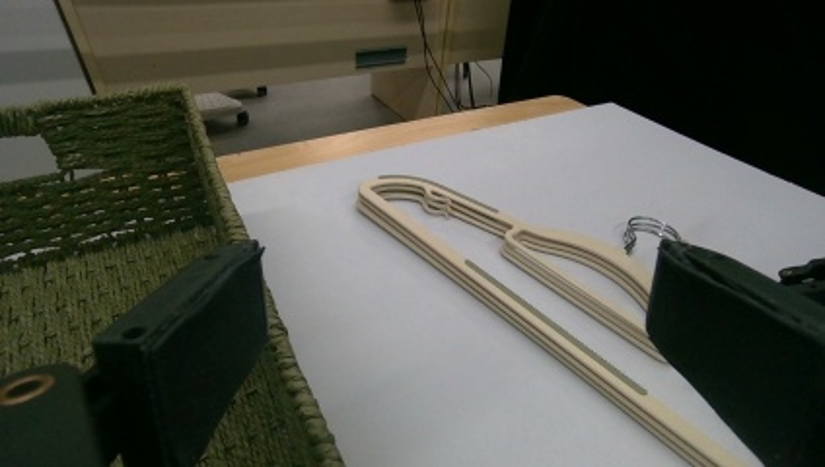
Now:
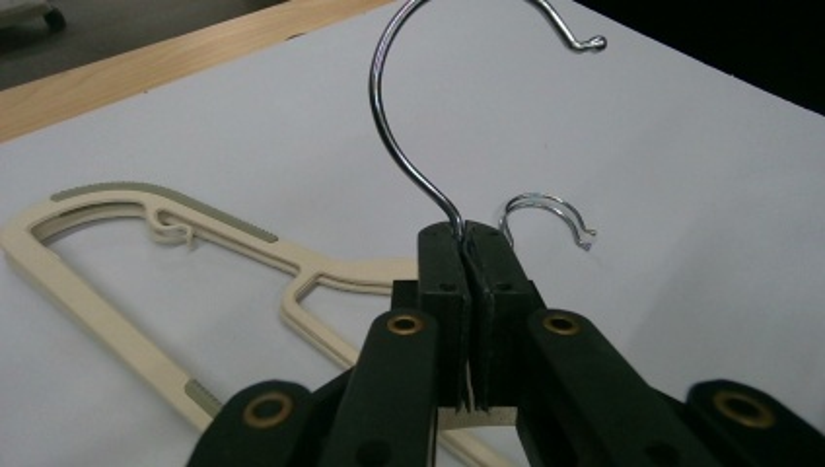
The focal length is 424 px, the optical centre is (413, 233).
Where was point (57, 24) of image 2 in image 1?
[243, 121]
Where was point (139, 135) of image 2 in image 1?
[406, 159]
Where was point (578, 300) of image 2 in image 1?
hidden
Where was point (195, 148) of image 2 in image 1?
[439, 169]
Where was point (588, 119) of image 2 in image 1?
[683, 183]
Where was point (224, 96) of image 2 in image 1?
[449, 147]
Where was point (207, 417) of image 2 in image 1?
[477, 276]
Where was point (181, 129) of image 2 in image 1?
[429, 159]
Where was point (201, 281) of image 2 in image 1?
[457, 225]
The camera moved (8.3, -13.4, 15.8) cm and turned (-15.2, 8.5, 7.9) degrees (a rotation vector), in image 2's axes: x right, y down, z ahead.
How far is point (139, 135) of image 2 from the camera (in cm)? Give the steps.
Same point in image 1: (406, 159)
Lens distortion: small
Corrected for the turn = (406, 159) rotated by (15.2, -8.5, -7.9) degrees = (319, 39)
Disparity in x = 319 − 139 = 180 px
Pixels from centre = 319 − 413 = -94 px
Depth = (focal length × move right − pixels from centre × move ahead) / disparity = (424 × 8.3 − (-94) × 15.8) / 180 = (3519.2 − (-1485.2)) / 180 = 5004.4 / 180 = 27.8 cm
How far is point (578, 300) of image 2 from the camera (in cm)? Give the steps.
Same point in image 1: hidden, so can't triangulate
Estimated depth ≈ 22.3 cm
